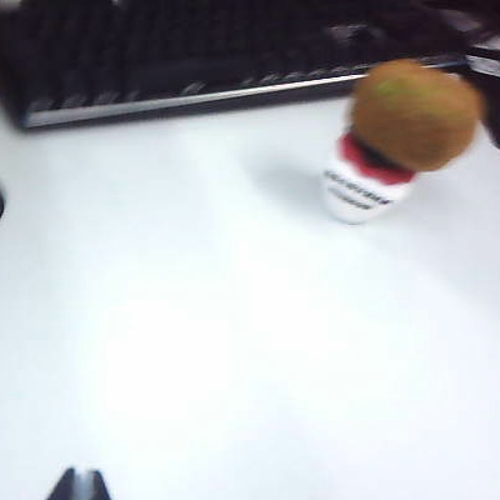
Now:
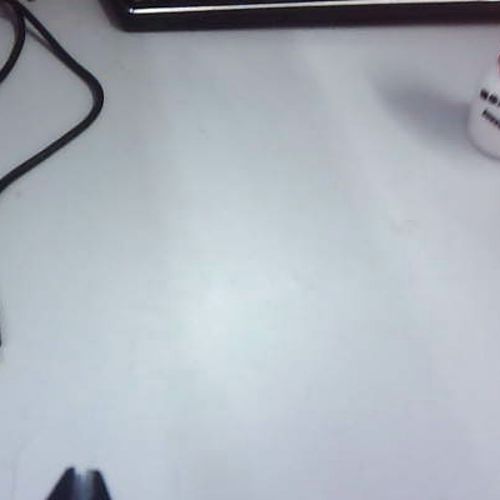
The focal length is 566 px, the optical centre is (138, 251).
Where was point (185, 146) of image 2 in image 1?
[80, 238]
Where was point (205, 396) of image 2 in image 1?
[102, 469]
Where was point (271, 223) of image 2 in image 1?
[158, 302]
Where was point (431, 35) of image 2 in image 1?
[293, 114]
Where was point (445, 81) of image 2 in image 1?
[305, 156]
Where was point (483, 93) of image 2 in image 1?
[326, 172]
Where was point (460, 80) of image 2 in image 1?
[317, 154]
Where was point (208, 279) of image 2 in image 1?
[103, 361]
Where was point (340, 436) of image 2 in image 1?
[218, 489]
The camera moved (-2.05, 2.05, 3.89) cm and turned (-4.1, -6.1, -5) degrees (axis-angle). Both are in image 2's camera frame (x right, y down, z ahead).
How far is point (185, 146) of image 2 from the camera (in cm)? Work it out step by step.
Same point in image 1: (80, 238)
Lens distortion: small
Corrected for the turn = (80, 238) rotated by (4.1, 6.1, 5) degrees = (143, 195)
Parallax in y = 195 - 146 = 49 px
Pixels from centre = 195 - 251 = -56 px
Depth = (focal length * move down - pixels from centre * move ahead) / parallax = (566 * 2.05 - (-56) * 3.89) / 49 = (1160.3 - (-217.84)) / 49 = 1378.14 / 49 = 28.1 cm
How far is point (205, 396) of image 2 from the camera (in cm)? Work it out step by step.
Same point in image 1: (102, 469)
Lens distortion: small
Corrected for the turn = (102, 469) rotated by (4.1, 6.1, 5) degrees = (146, 422)
Parallax in x = 146 - 205 = -59 px
Pixels from centre = 146 - 138 = 8 px
Depth = (focal length * move right - pixels from centre * move ahead) / parallax = (566 * (-2.05) - 8 * 3.89) / (-59) = (-1160.3 - 31.12) / (-59) = -1191.42 / (-59) = 20.2 cm
